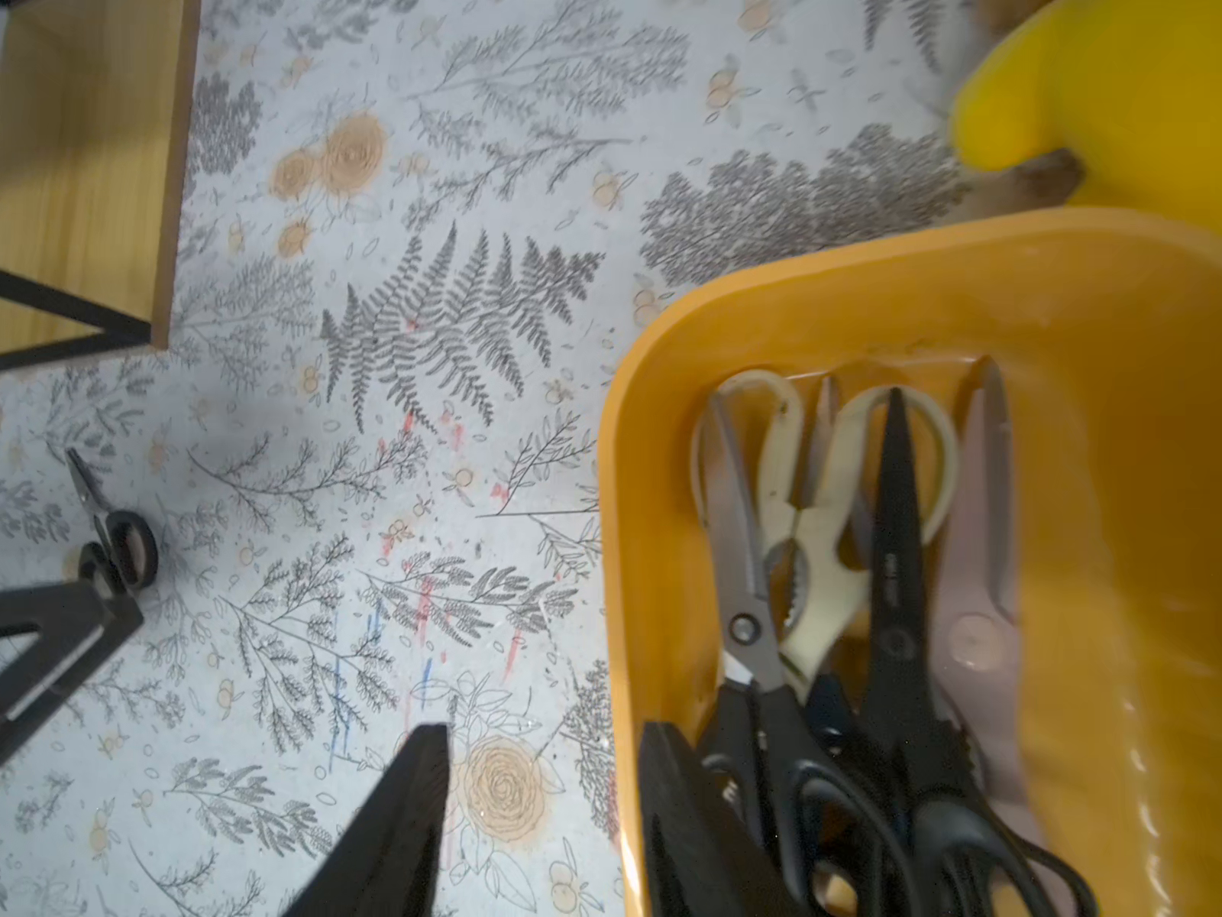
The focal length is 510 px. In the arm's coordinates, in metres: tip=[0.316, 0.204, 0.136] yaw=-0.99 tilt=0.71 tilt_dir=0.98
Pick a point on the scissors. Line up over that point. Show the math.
Scissors: pixel (119, 558)
Spot straight below the gripper: (607, 685)
Gap right in the picture ≈ -0.299 m
Gap up in the picture ≈ 0.031 m
Picture right, in the arm's axes = (cos(yaw), sin(yaw)) = (cos(-0.99), sin(-0.99)) = (0.549, -0.836)
Picture up, in the arm's axes = (-sin(yaw), cos(yaw)) = (0.836, 0.549)
Move = gap right × picture right + gap up × picture up = -0.299 × (0.549, -0.836) + 0.031 × (0.836, 0.549) = (-0.138, 0.267) m
Target = tip + move = (0.316, 0.204) + (-0.138, 0.267) = (0.178, 0.471) m
Length of the move = √((-0.138)² + 0.267²) = 0.301 m
Lined up already (within 0.02 m)? 0.301 ≥ 0.02, so no
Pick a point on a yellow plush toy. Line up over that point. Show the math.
Yellow plush toy: pixel (1148, 84)
Spot straight below the gripper: (607, 685)
Gap right in the picture ≈ 0.139 m
Gap up in the picture ≈ 0.143 m
Picture right, in the arm's axes = (cos(yaw), sin(yaw)) = (cos(-0.99), sin(-0.99)) = (0.549, -0.836)
Picture up, in the arm's axes = (-sin(yaw), cos(yaw)) = (0.836, 0.549)
Move = gap right × picture right + gap up × picture up = 0.139 × (0.549, -0.836) + 0.143 × (0.836, 0.549) = (0.196, -0.038) m
Target = tip + move = (0.316, 0.204) + (0.196, -0.038) = (0.512, 0.166) m
Length of the move = √(0.196² + (-0.038)²) = 0.200 m
Lined up already (within 0.02 m)? 0.200 ≥ 0.02, so no
